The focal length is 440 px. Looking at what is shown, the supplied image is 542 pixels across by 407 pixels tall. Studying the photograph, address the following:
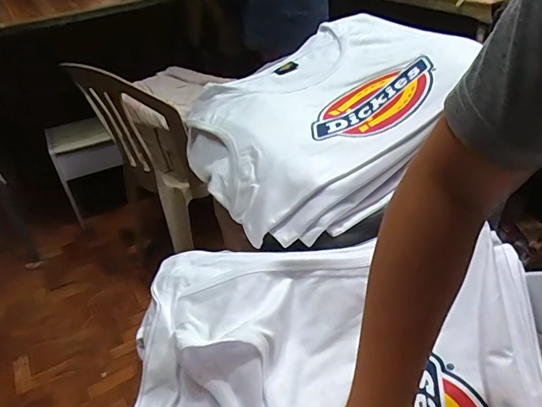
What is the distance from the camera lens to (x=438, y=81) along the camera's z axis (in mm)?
628

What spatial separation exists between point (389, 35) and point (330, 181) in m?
0.40

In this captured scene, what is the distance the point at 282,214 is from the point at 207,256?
10.6cm

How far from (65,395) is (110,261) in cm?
54.5

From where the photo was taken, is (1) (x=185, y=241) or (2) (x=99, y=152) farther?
(2) (x=99, y=152)

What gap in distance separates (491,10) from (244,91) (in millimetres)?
593

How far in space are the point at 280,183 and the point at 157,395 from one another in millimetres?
289

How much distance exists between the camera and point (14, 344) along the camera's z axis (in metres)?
1.33

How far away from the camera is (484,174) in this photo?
0.29 metres

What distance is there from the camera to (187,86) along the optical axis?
4.412 feet

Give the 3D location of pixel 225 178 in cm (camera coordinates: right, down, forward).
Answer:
(-6.4, -3.5, 61.5)

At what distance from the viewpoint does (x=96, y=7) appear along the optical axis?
140.0 cm

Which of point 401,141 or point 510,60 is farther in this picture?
point 401,141

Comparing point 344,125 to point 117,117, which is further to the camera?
point 117,117

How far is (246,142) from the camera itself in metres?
0.63

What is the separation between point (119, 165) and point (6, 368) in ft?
2.74

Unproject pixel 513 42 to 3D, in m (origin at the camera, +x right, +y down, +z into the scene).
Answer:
(0.133, -0.088, 0.242)

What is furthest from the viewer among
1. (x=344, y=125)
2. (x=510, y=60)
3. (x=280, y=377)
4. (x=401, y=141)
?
(x=344, y=125)

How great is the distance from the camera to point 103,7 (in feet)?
4.58

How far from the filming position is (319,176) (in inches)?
21.77

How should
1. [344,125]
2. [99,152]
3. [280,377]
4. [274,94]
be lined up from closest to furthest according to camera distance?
[280,377] → [344,125] → [274,94] → [99,152]

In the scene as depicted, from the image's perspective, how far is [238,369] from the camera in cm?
39.4

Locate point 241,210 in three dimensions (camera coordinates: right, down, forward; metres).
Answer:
(-0.038, 0.009, 0.571)
